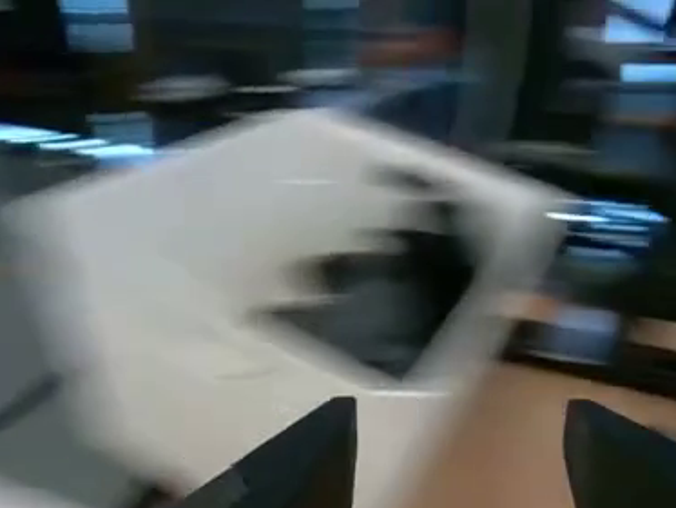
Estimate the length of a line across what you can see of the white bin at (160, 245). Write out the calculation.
Physical span ~ 41.8 cm
Edge pixels: (175, 487), (333, 111)
Span in the image = sqrt((333 - 175)**2 + (487 - 111)**2) = 408 px
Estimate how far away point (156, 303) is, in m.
0.38
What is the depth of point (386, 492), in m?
0.38
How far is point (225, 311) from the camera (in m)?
0.35
